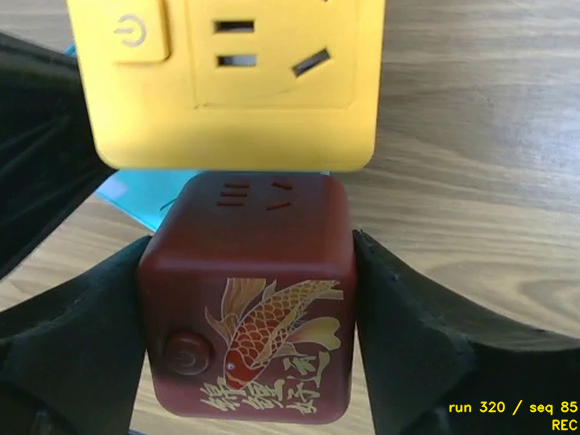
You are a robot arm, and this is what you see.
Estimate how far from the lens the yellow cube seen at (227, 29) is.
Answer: 8.8cm
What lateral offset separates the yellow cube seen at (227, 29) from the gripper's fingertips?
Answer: 0.3cm to the left
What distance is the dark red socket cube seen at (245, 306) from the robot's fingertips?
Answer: 4.0cm
